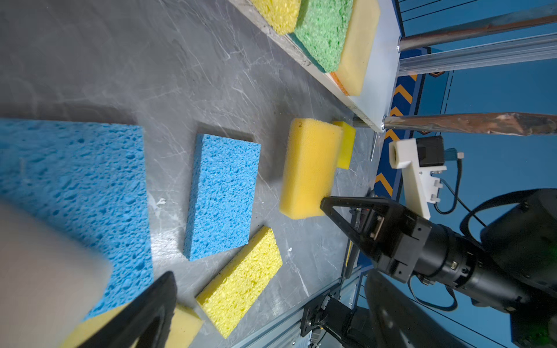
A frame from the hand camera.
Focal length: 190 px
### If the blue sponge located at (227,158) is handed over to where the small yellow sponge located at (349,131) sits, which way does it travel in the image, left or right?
right

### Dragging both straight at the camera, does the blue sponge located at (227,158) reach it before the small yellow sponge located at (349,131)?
yes

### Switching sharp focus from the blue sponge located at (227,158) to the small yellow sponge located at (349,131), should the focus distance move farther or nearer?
farther

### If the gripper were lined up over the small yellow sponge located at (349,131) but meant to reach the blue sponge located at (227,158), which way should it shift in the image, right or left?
left

